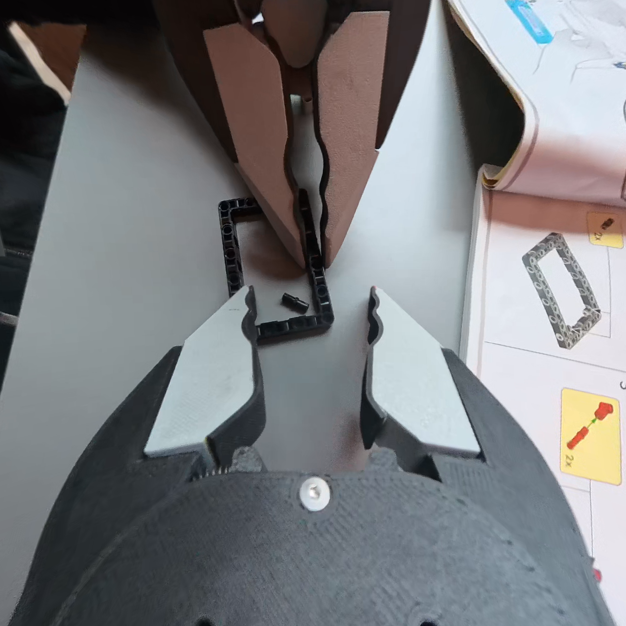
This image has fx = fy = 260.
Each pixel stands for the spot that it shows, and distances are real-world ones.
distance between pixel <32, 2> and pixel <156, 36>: 8.0 cm
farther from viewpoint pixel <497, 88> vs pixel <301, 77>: pixel <497, 88>
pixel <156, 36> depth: 20.1 cm
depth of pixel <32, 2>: 18.5 cm
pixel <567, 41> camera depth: 17.3 cm
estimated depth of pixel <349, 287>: 15.8 cm
